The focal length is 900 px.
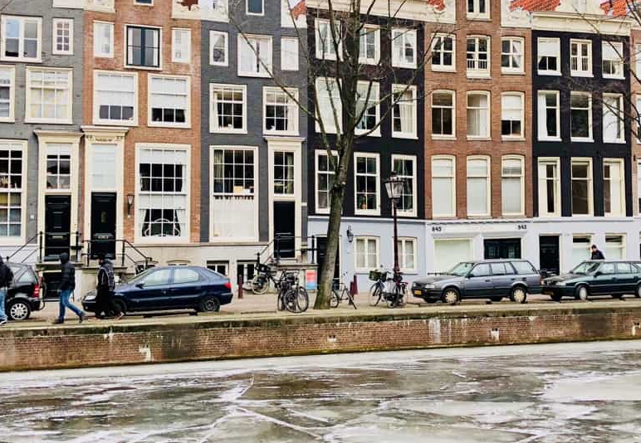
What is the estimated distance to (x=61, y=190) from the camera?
38.1 metres

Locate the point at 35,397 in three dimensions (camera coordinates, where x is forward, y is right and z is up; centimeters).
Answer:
(1447, -448, -279)

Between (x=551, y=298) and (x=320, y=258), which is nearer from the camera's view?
(x=551, y=298)

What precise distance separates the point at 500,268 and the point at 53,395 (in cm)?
1946

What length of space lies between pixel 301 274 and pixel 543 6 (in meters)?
20.2

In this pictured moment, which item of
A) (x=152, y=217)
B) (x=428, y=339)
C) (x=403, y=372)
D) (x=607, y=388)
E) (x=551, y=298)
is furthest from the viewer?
(x=152, y=217)

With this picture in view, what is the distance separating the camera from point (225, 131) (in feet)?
132

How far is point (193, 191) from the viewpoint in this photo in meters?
39.5

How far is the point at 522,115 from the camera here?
143 feet

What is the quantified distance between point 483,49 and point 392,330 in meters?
26.1

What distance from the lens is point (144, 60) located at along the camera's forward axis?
3963cm

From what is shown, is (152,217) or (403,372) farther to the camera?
(152,217)

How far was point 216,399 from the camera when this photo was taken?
1378 centimetres

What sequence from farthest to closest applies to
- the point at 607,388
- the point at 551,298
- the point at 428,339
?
the point at 551,298, the point at 428,339, the point at 607,388

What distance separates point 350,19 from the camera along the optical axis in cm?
2998

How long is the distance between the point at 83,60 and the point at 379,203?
47.2 ft

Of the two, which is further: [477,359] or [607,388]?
[477,359]

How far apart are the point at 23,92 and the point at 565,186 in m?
25.4

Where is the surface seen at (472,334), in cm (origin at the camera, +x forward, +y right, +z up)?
(2151, 368, -275)

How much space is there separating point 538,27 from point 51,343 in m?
32.9

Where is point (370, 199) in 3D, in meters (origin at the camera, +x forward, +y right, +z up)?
(41.58, 2.34, 1.02)

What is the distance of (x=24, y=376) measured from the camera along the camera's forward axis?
17255 mm

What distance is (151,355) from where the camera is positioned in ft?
61.9
